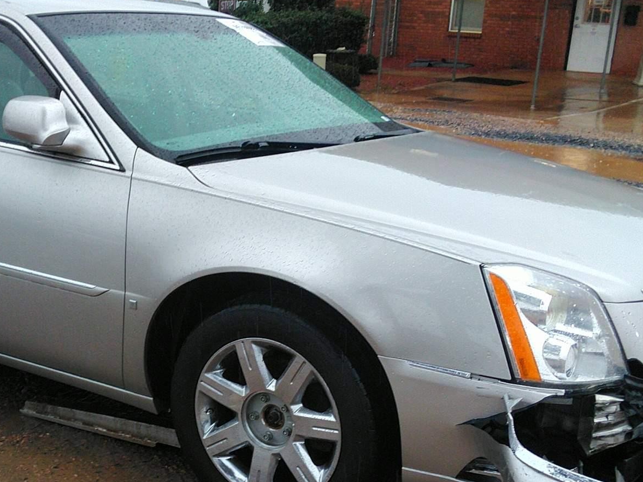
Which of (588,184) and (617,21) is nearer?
(588,184)

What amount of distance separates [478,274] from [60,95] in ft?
5.61

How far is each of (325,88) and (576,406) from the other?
7.53 ft

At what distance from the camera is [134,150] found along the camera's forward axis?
3.62 metres

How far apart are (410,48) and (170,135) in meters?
22.9

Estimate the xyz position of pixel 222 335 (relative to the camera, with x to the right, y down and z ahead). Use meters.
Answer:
(-0.31, 0.30, 3.34)

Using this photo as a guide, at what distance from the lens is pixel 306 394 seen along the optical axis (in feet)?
10.7

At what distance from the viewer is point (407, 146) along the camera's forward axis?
13.9 ft

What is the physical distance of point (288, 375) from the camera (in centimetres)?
323

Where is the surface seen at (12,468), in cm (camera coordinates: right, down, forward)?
(-114, 84, 381)

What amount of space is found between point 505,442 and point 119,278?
1.39 m

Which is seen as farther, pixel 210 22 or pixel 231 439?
pixel 210 22

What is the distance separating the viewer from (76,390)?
460 cm

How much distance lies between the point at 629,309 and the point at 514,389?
401mm

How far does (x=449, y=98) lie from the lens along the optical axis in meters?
19.5

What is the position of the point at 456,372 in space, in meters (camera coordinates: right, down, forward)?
(0.37, 0.36, 2.97)

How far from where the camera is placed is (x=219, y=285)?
3431mm

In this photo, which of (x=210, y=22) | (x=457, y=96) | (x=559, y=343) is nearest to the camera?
(x=559, y=343)

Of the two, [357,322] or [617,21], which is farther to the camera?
[617,21]

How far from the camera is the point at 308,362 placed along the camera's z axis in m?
3.19

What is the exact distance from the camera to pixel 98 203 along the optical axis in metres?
3.60

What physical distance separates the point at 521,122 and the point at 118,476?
1303 cm

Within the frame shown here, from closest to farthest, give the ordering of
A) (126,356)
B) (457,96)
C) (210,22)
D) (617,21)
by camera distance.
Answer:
1. (126,356)
2. (210,22)
3. (457,96)
4. (617,21)
